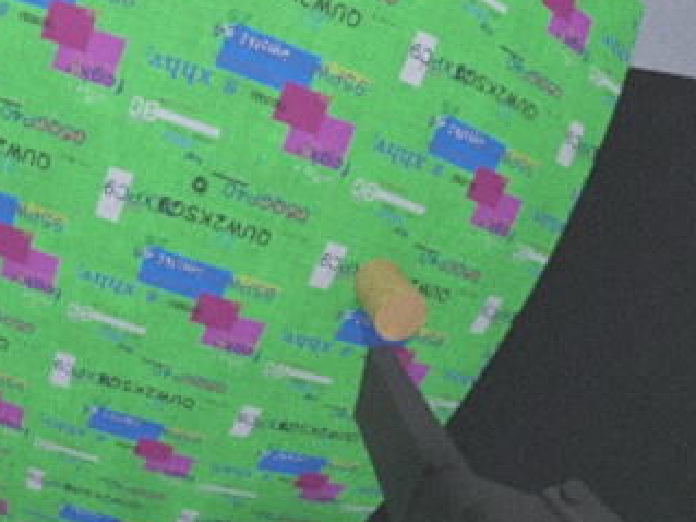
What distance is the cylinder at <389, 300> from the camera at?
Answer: 34.7 cm.
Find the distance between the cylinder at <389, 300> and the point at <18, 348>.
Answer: 30.3 cm.
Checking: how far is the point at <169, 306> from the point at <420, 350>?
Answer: 22.7 cm.
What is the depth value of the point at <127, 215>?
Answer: 32.5 cm.
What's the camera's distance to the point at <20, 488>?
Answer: 41.8 cm.
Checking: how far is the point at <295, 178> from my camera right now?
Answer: 34.9 cm.
